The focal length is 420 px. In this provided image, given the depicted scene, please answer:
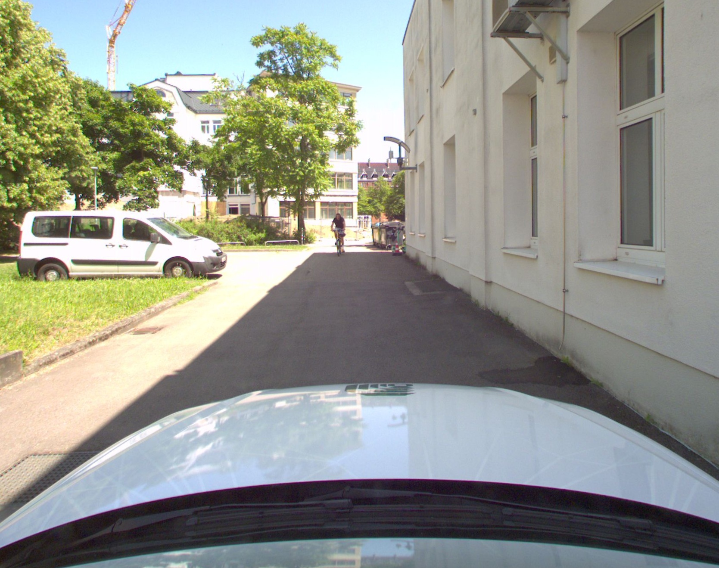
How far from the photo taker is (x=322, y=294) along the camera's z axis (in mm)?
8789

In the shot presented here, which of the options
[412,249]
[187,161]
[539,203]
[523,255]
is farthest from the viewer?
[187,161]

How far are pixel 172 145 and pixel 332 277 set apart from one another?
20.6m

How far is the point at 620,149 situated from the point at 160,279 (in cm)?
977

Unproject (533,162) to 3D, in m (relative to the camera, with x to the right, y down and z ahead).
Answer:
(2.13, -1.45, 4.84)

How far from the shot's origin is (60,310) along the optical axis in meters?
6.85

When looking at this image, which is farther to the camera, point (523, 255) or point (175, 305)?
point (175, 305)

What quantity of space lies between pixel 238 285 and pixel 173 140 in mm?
20053

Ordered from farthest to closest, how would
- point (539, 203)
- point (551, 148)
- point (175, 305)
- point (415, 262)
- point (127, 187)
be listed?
1. point (127, 187)
2. point (415, 262)
3. point (175, 305)
4. point (539, 203)
5. point (551, 148)

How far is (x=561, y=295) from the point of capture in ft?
14.5

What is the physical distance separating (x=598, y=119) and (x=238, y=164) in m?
26.8

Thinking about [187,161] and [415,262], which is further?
[187,161]

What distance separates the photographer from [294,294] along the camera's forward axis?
9018 millimetres

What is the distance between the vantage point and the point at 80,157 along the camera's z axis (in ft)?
75.5

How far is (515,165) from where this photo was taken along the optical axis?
5.94 m

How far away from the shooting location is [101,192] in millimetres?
27909

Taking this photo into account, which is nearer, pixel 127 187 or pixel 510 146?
pixel 510 146

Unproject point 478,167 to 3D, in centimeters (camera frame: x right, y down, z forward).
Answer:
(197, -189, 660)

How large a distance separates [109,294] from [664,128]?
8920mm

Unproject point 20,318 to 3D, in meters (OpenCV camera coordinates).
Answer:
(-4.71, 0.44, 6.12)

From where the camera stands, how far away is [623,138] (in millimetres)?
3976

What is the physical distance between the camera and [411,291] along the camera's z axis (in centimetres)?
898

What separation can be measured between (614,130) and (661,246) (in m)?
1.61
